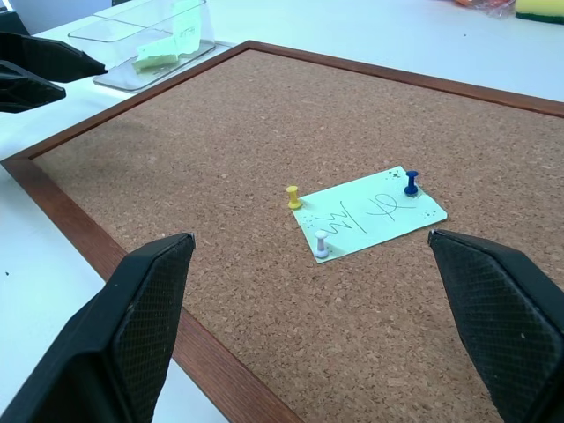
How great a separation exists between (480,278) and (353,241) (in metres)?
0.10

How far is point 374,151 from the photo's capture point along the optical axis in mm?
233

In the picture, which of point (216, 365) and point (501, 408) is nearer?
point (501, 408)

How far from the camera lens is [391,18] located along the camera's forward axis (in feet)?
1.53

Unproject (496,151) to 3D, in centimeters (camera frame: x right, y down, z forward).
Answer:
(13.9, -3.8, 21.7)

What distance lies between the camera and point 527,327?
0.06 meters

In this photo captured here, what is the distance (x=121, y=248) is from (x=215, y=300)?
0.07m

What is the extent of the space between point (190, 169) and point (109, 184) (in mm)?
58

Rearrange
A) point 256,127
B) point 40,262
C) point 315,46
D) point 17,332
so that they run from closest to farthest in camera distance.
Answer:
point 17,332 → point 40,262 → point 256,127 → point 315,46

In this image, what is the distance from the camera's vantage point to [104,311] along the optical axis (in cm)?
6.3

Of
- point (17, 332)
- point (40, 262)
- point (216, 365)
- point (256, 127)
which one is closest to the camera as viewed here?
point (216, 365)

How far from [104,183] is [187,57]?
26.6cm

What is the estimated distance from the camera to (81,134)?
0.998 feet

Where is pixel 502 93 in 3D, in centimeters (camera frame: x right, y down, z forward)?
(17.3, -9.0, 26.3)

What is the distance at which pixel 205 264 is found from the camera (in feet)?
0.59

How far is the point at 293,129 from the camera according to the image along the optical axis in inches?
10.41

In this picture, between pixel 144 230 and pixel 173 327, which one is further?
pixel 144 230

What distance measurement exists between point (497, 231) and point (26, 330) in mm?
249

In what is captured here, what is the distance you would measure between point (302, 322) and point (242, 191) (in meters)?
0.10

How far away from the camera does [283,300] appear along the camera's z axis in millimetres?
160

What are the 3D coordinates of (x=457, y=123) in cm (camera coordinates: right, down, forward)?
(12.8, -6.2, 24.4)

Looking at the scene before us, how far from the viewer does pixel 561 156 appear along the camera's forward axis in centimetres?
20.7

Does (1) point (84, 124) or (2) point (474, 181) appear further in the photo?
(1) point (84, 124)
